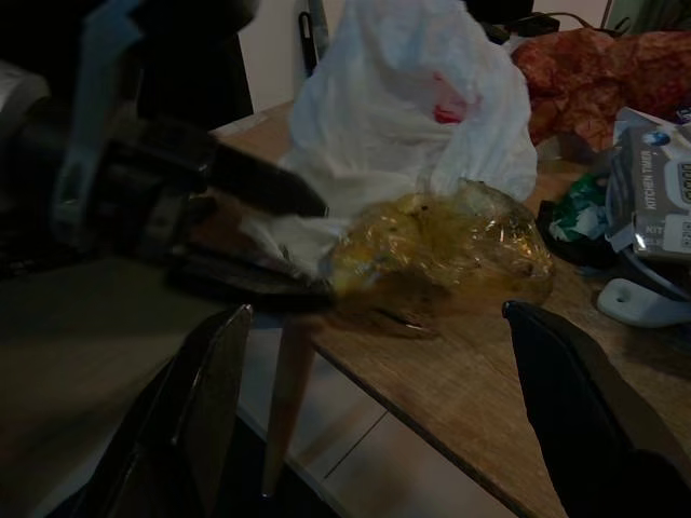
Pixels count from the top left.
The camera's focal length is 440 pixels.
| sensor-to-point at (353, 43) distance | 25.2 centimetres |
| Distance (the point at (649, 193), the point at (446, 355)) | 15.8 centimetres |
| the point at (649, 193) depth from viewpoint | 25.4 centimetres |
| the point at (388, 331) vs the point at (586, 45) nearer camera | the point at (388, 331) |
